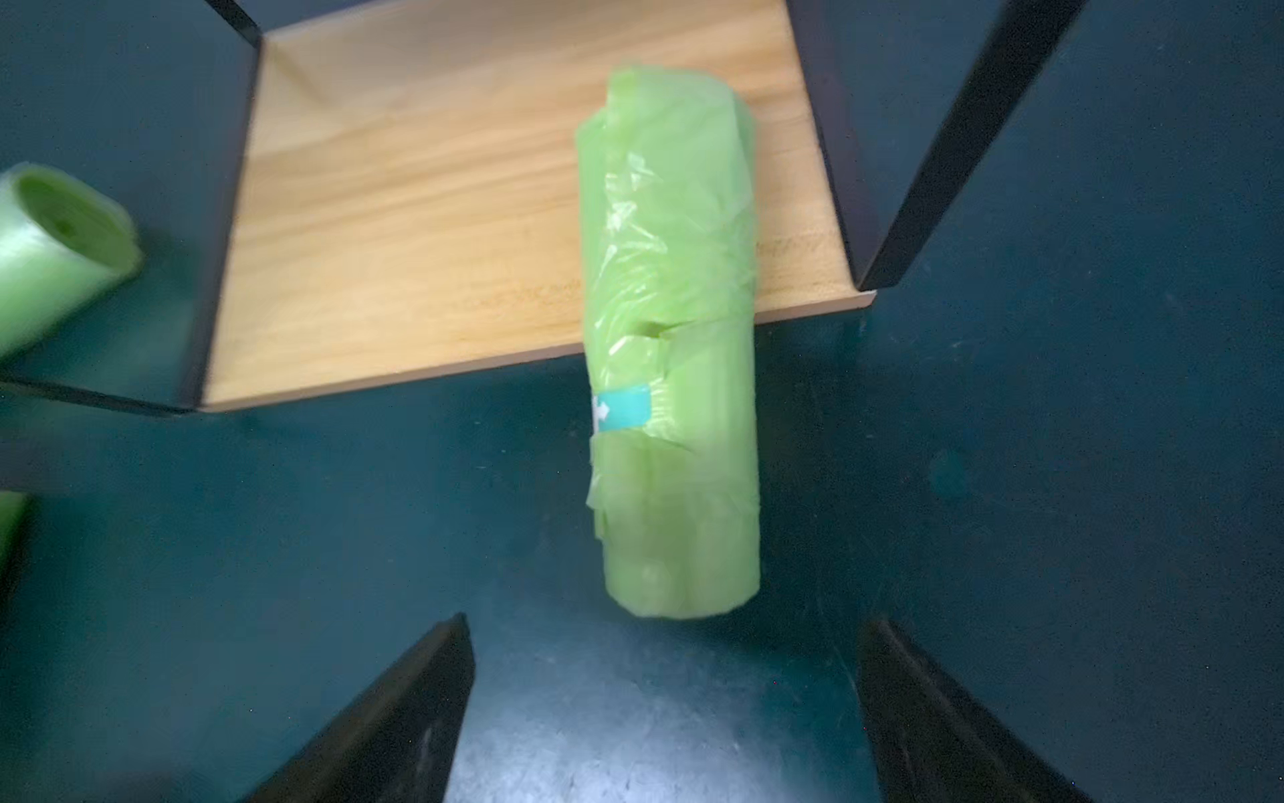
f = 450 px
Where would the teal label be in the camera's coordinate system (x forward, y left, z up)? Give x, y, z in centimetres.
(11.8, 0.7, -0.3)

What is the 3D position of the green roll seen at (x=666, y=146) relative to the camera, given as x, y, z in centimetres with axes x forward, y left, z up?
(12.9, -0.5, 6.6)

